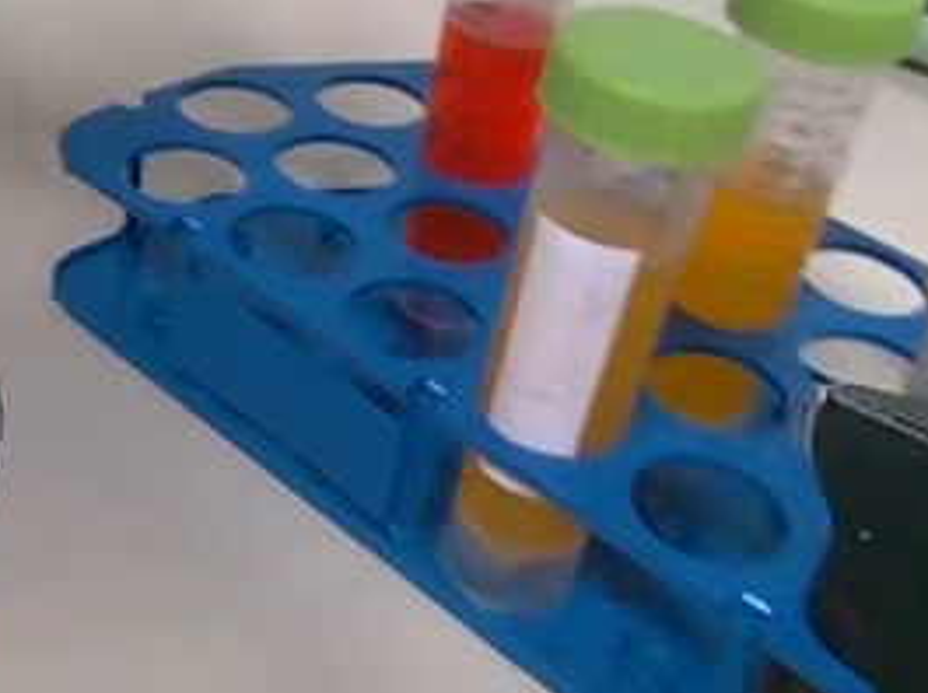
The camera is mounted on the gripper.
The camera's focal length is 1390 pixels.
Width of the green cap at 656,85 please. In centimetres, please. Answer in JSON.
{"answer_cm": 3.3}
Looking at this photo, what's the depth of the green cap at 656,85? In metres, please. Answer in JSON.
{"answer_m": 0.216}
